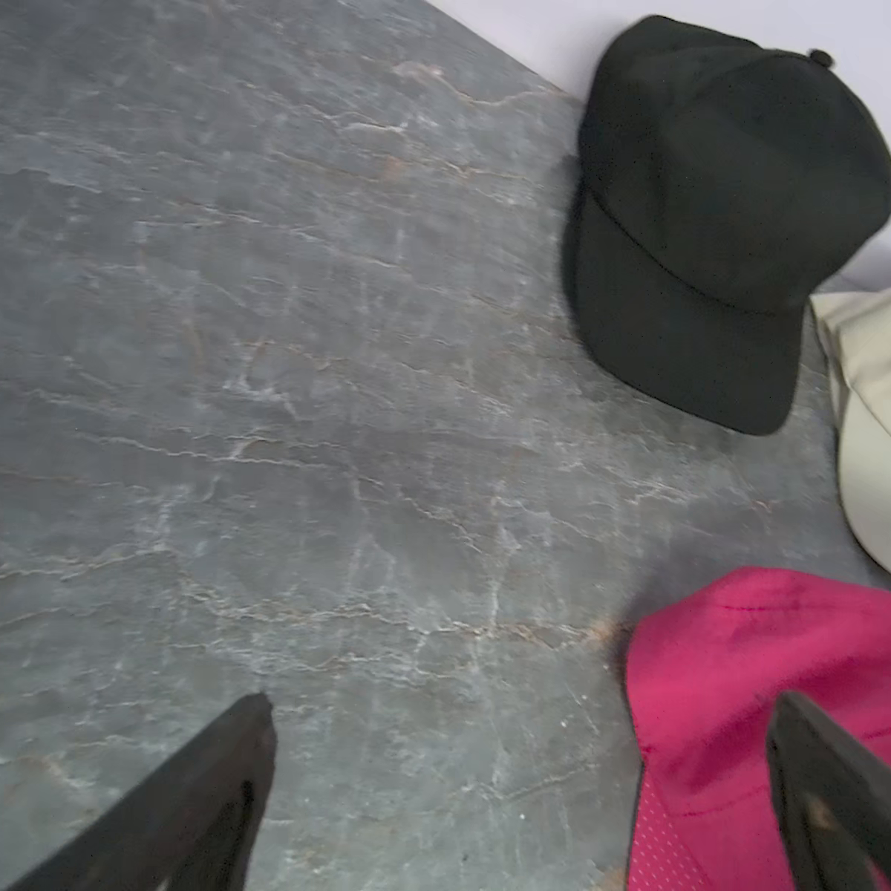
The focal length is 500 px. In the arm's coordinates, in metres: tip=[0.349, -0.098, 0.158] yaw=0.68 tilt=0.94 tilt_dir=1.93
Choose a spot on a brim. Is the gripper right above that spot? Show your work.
Brim: at (707, 357)
Going straight down, the gripper lands at: (376, 692)
Error right in the image ≈ 0.178 m
Error up in the image ≈ 0.175 m
Image right, in the arm's axes = (cos(yaw), sin(yaw)) = (cos(0.68), sin(0.68)) = (0.778, 0.629)
Image up, in the arm's axes = (-sin(yaw), cos(yaw)) = (-0.629, 0.778)
Move = error right × image right + error up × image up = 0.178 × (0.778, 0.629) + 0.175 × (-0.629, 0.778) = (0.028, 0.248) m
Goal = tip + move = (0.349, -0.098) + (0.028, 0.248) = (0.377, 0.150) m
Length of the move = √(0.028² + 0.248²) = 0.250 m
Lined up (within 0.02 m)? 0.250 ≥ 0.02, so no
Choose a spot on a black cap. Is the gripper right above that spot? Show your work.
Black cap: at (737, 165)
Going straight down, the gripper lands at: (376, 692)
Error right in the image ≈ 0.156 m
Error up in the image ≈ 0.252 m
Image right, in the arm's axes = (cos(yaw), sin(yaw)) = (cos(0.68), sin(0.68)) = (0.778, 0.629)
Image up, in the arm's axes = (-sin(yaw), cos(yaw)) = (-0.629, 0.778)
Move = error right × image right + error up × image up = 0.156 × (0.778, 0.629) + 0.252 × (-0.629, 0.778) = (-0.037, 0.294) m
Goal = tip + move = (0.349, -0.098) + (-0.037, 0.294) = (0.312, 0.196) m
Length of the move = √((-0.037)² + 0.294²) = 0.296 m
Lined up (within 0.02 m)? 0.296 ≥ 0.02, so no
